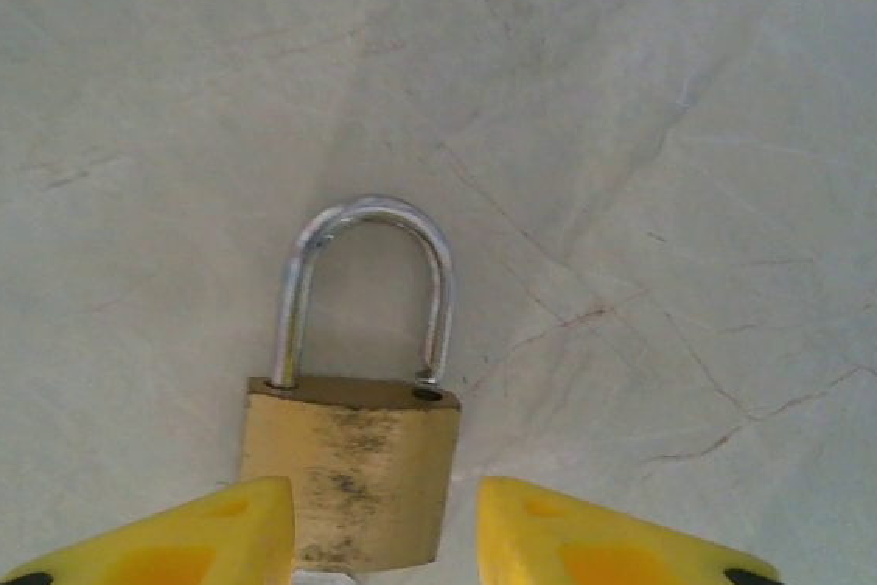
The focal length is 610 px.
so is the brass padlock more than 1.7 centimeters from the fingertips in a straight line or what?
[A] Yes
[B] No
[A] Yes
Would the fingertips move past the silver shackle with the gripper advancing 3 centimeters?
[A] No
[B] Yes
[A] No
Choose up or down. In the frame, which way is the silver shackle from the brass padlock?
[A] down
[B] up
[B] up
